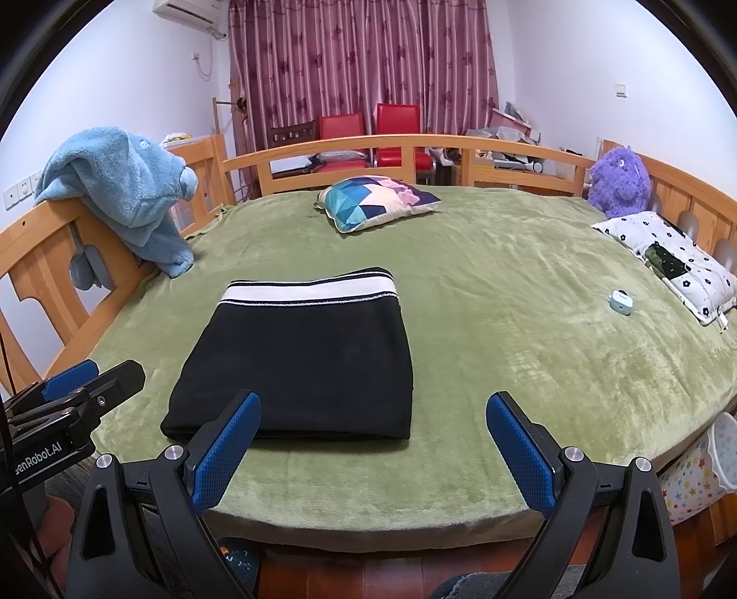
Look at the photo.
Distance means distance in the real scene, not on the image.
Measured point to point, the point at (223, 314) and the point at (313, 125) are 224.4 centimeters apart.
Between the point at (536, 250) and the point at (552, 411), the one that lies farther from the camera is the point at (536, 250).
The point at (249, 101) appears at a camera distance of 182.5 centimeters.
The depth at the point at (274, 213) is 101.7 centimeters.
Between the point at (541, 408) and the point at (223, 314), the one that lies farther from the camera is the point at (223, 314).
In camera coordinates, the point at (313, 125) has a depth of 197.8 centimeters.
